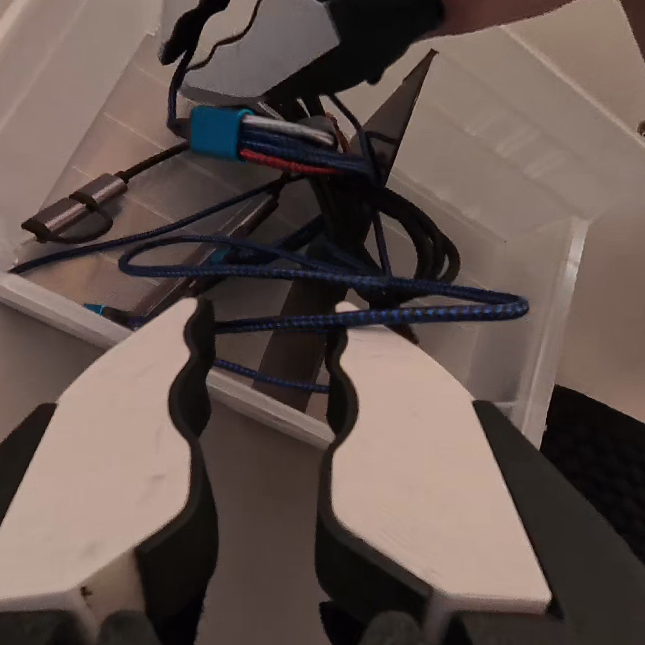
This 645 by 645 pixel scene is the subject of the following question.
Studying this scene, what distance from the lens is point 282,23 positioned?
18.7 cm

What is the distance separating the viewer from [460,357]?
1.124ft

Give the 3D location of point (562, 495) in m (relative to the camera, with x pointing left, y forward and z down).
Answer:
(-0.034, 0.079, 0.025)

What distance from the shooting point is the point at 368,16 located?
17.2 centimetres

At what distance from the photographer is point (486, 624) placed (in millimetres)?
61

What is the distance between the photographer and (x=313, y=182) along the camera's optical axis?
8.51 inches

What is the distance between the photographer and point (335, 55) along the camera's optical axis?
7.23 inches

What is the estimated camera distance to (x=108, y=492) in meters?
0.072

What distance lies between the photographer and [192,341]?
0.356 feet

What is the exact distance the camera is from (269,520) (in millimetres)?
264

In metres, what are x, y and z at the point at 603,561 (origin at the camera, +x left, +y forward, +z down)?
(-0.035, 0.069, 0.031)
